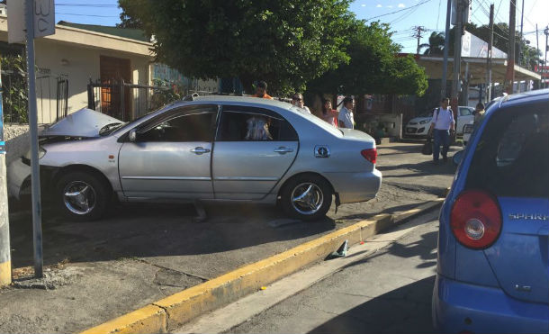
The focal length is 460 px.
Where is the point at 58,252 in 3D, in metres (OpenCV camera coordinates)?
(-2.26, 0.89, 4.84)

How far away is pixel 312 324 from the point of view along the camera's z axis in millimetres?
3609

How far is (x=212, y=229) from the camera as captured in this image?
5.78m

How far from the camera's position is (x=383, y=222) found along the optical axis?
6.56 meters

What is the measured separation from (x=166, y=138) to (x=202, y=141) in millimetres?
502

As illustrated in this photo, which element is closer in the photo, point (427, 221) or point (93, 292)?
point (93, 292)

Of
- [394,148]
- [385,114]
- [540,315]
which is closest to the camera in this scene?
[540,315]

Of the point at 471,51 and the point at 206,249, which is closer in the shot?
the point at 206,249

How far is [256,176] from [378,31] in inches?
557

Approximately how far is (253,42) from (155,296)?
6.01 metres

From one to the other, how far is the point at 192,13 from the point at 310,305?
6.46 meters

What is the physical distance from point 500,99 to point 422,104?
94.6ft

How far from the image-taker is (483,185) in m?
2.48

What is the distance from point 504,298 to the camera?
2.34 m

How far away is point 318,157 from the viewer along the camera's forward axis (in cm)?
589

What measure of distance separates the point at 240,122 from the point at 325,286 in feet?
8.33

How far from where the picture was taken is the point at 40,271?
4012 mm

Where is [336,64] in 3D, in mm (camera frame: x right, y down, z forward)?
(1492, -2484, 11188)

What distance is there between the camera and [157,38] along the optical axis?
9070 millimetres

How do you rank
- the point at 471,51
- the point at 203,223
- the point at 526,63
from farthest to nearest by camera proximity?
1. the point at 526,63
2. the point at 471,51
3. the point at 203,223

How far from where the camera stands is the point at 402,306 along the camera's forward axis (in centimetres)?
387

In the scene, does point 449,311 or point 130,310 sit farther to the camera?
point 130,310

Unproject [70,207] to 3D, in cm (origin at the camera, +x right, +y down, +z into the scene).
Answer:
(-263, 52, 597)
